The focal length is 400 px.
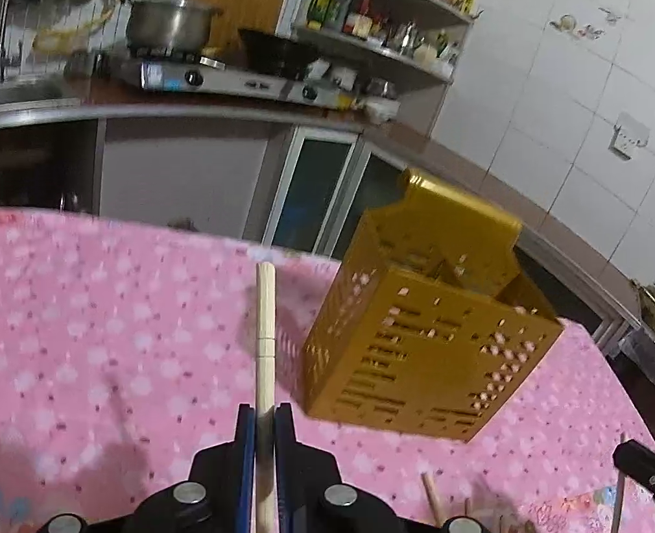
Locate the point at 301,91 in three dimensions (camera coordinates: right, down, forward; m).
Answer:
(-0.064, -0.562, 1.198)

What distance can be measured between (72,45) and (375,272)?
133.8 centimetres

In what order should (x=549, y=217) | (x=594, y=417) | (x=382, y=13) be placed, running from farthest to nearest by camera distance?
(x=382, y=13), (x=549, y=217), (x=594, y=417)

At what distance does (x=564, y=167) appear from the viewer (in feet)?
4.67

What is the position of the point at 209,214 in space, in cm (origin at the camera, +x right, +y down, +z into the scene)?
(-36.8, -17.0, 123.0)

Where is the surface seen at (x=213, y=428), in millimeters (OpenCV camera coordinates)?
(-70, 101, 229)

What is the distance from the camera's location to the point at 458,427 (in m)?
0.29

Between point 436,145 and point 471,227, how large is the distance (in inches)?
59.36

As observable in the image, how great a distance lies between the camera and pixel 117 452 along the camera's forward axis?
18.8 centimetres

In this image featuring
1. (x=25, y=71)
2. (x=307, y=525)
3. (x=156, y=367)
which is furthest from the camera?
(x=25, y=71)

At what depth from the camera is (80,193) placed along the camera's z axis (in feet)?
2.97

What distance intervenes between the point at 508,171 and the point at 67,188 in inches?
65.87

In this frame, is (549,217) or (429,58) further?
(429,58)

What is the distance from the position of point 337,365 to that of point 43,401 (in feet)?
0.62

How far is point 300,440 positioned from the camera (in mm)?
248

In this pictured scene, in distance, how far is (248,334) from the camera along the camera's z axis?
0.31 meters

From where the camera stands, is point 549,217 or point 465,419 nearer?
point 465,419

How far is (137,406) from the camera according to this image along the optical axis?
0.717 feet

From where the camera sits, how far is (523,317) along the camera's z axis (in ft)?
0.78

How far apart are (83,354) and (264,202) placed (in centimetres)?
112.2

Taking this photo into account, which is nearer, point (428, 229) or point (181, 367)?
point (181, 367)

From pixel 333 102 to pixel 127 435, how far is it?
1.31 meters

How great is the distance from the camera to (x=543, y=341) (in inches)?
9.91
